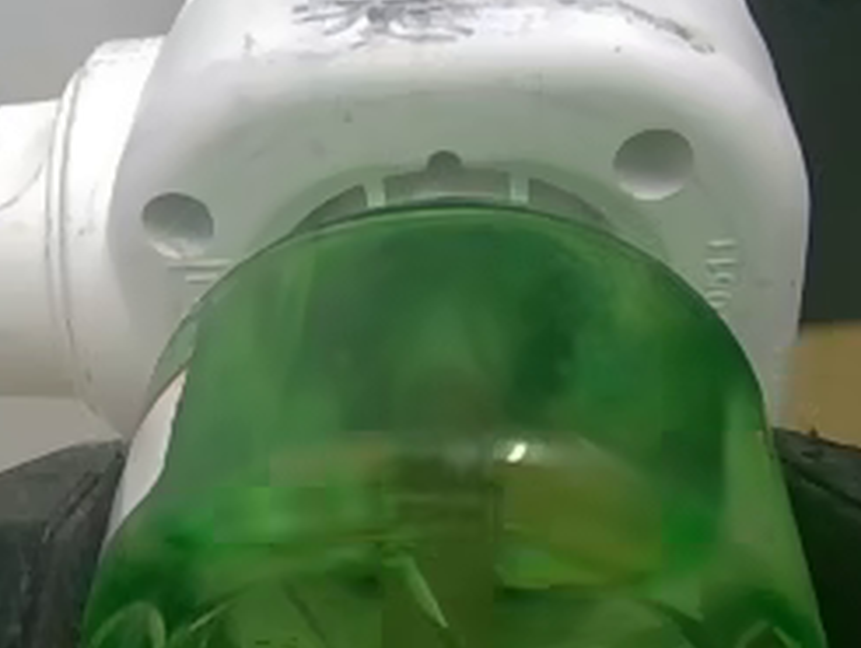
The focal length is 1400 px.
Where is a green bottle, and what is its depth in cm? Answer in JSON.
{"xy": [453, 639], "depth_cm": 7.2}
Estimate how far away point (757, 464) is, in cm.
7.7
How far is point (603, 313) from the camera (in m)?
0.077
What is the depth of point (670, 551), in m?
0.068
